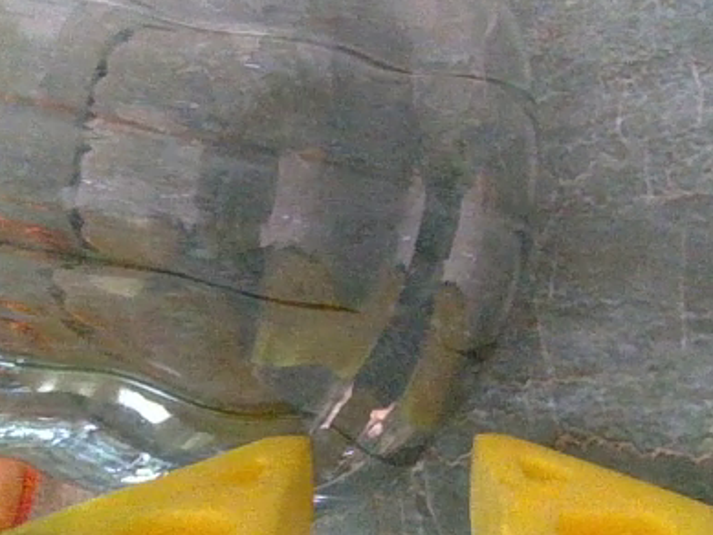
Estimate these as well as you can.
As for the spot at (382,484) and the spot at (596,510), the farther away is the spot at (382,484).
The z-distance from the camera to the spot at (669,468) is 9.2 centimetres.
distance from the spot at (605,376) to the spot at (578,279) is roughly 1.4 centimetres
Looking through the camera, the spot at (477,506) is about 9.2 centimetres away.
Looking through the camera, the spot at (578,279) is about 10.2 centimetres away.
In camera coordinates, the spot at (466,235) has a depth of 10.7 centimetres.
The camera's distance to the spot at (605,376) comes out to 9.9 centimetres.
